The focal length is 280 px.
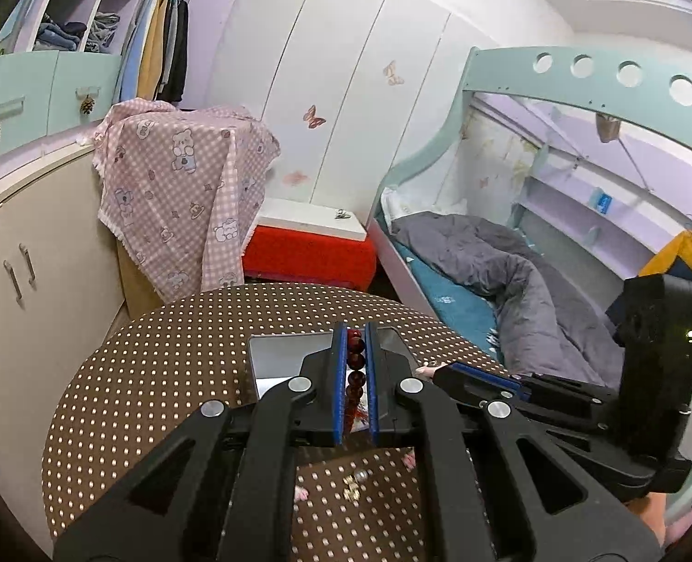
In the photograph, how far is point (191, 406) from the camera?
0.653ft

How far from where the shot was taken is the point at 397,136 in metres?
1.424

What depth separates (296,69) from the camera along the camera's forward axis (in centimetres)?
111.4

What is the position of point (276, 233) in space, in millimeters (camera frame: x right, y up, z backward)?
(-318, 214, -1266)

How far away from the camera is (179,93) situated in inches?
36.18

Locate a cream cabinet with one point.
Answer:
(32, 261)

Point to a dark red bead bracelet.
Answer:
(355,373)

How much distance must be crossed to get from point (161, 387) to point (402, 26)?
5.642 feet

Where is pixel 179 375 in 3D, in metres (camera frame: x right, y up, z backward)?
(-0.152, -0.089, -0.218)

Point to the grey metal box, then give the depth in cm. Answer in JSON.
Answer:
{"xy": [280, 350], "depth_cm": 20.8}

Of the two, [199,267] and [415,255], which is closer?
[199,267]

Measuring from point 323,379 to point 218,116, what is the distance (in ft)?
3.743

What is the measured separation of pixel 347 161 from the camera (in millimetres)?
1466

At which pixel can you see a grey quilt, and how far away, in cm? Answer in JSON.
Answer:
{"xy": [491, 270], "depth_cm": 107.1}

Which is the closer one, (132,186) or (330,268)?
(132,186)

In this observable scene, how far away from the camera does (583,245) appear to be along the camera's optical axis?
1235 millimetres

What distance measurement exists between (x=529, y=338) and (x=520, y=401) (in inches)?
29.94

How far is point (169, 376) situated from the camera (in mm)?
213

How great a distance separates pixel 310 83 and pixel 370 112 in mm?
359

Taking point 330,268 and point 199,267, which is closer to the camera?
point 199,267

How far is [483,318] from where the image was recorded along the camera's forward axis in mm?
999
